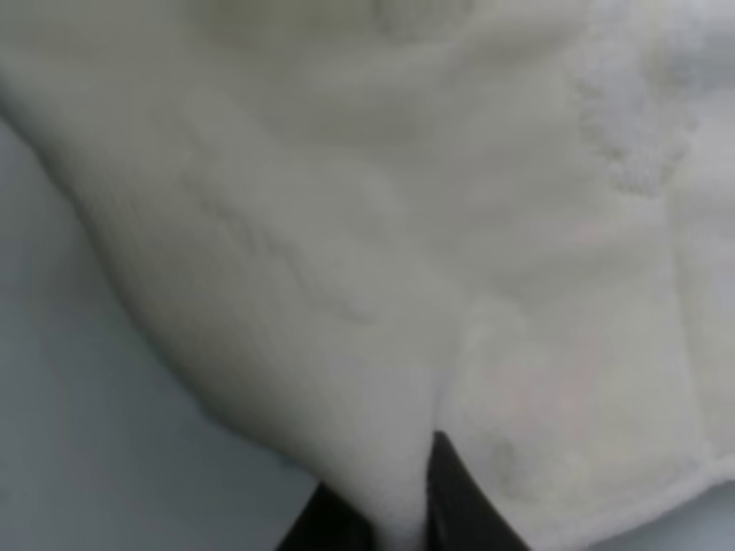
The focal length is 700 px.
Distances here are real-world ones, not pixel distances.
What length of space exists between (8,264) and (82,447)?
0.044m

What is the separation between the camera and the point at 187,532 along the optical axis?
0.534 ft

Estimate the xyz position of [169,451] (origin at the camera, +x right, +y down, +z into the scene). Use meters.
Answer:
(-0.031, 0.027, 0.109)

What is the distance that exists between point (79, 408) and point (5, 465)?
22mm

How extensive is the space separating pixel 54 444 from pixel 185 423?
2.9cm

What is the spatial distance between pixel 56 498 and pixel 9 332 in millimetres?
40

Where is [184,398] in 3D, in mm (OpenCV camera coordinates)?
(-43, 28, 161)

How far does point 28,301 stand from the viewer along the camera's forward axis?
155mm

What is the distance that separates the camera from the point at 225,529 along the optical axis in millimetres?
164

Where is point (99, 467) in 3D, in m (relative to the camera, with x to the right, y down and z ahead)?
(-0.062, 0.044, 0.162)

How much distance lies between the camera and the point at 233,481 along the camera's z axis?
0.163m

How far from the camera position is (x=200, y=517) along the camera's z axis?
164 millimetres

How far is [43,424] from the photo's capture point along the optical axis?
0.159 m

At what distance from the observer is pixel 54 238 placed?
0.505 feet

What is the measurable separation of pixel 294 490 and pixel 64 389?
57 millimetres

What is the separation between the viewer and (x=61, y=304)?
0.512 ft

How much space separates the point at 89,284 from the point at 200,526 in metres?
0.061

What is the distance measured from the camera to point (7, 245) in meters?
0.152
